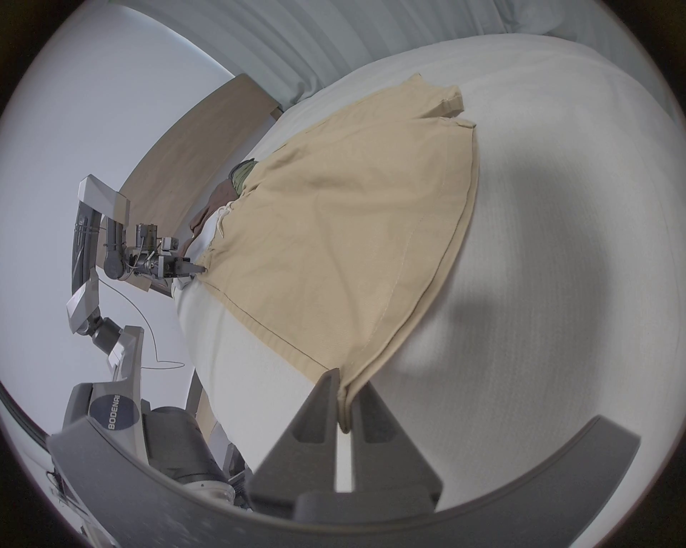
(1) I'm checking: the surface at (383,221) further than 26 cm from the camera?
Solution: no
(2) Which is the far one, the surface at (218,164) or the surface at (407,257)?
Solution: The surface at (218,164) is the farther one.
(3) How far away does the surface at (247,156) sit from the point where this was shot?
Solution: Approximately 89.0 cm.
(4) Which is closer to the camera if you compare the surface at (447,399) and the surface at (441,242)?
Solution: It looks like the surface at (447,399) is nearer.
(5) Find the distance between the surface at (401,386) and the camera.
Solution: It's roughly 8.8 cm from the lens.
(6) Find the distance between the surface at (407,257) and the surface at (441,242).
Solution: I'd say 2.2 cm.
